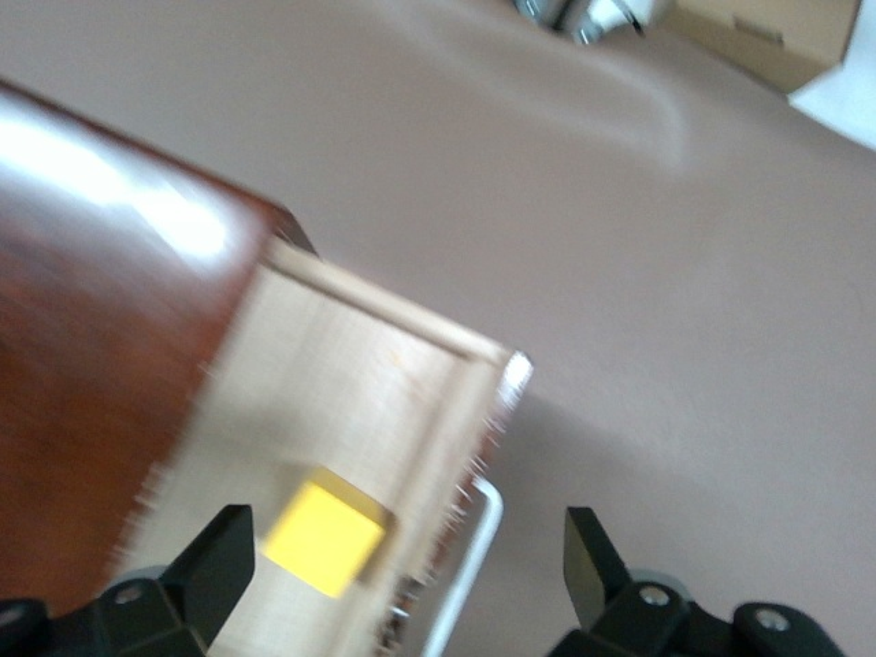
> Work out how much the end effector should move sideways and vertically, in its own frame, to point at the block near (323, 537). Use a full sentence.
You'd move 2.3 inches left and 2.6 inches down.
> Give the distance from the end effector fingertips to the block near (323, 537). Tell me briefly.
Distance from the fingertips to the block near (323, 537): 6.3 inches.
